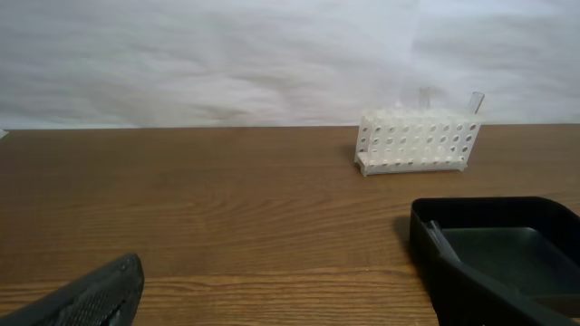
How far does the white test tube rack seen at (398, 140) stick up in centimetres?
9.1 cm
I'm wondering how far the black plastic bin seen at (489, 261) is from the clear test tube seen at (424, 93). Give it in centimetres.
40.1 cm
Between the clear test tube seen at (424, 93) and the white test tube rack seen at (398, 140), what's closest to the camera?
The white test tube rack
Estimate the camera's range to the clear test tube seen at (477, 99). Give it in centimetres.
63.2 cm
